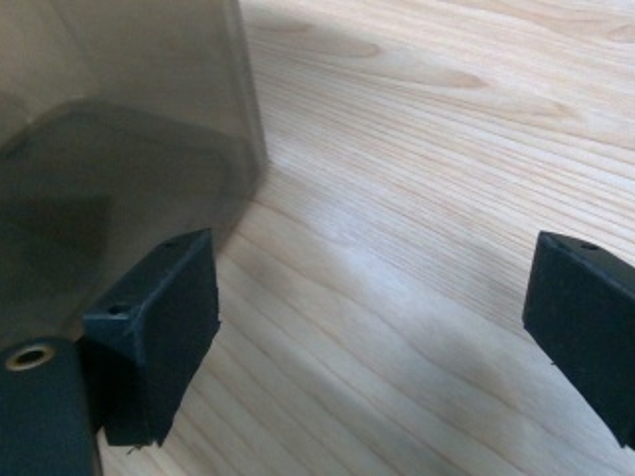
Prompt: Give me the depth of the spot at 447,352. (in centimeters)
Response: 11.8

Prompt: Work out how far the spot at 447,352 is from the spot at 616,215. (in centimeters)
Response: 7.3

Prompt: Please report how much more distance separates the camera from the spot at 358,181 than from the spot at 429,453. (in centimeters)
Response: 5.0

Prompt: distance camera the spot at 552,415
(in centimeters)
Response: 10.6

